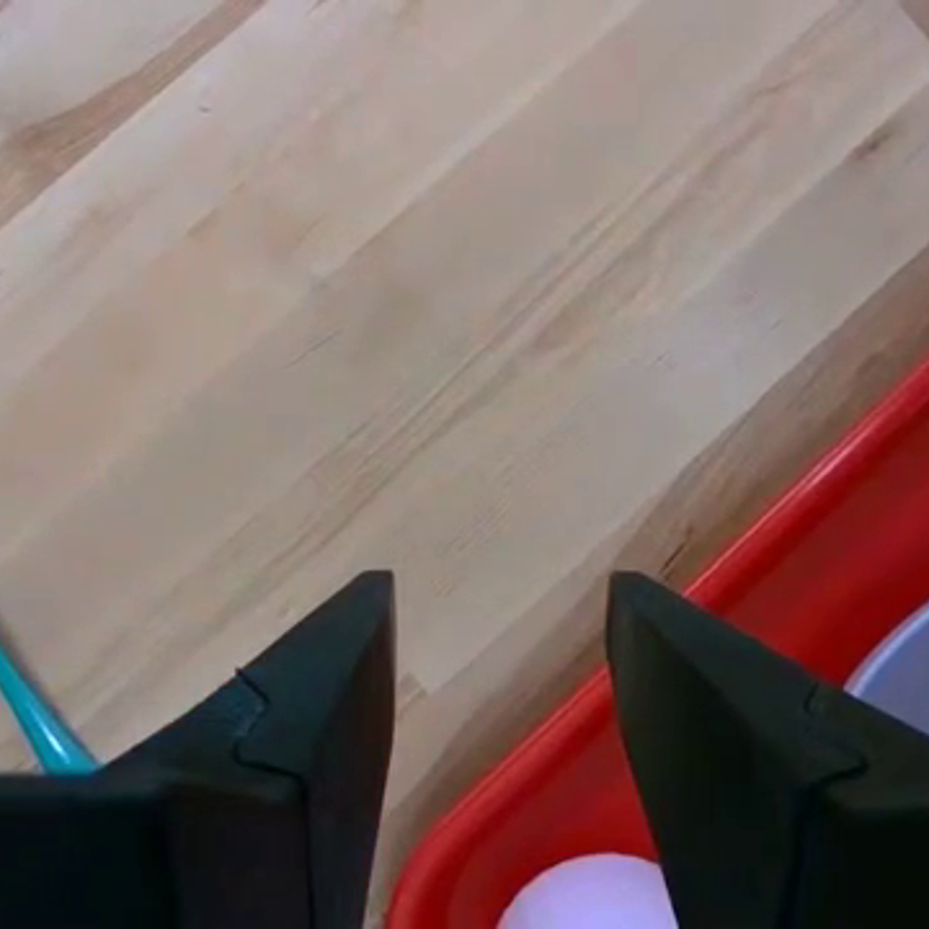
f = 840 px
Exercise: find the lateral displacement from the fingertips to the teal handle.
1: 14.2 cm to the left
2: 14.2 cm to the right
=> 1: 14.2 cm to the left
